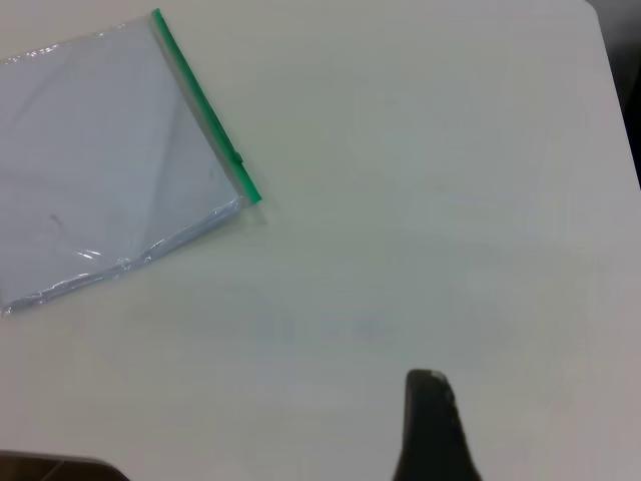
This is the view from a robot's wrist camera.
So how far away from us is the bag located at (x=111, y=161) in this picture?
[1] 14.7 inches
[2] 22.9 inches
2
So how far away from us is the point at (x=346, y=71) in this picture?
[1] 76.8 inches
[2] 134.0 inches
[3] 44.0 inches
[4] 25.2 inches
4
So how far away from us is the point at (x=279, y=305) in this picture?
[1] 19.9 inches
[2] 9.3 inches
1
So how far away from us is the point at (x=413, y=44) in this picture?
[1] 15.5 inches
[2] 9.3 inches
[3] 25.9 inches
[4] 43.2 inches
3
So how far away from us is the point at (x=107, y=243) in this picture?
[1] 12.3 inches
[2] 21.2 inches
2
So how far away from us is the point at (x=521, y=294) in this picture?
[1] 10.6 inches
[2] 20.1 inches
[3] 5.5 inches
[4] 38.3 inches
2
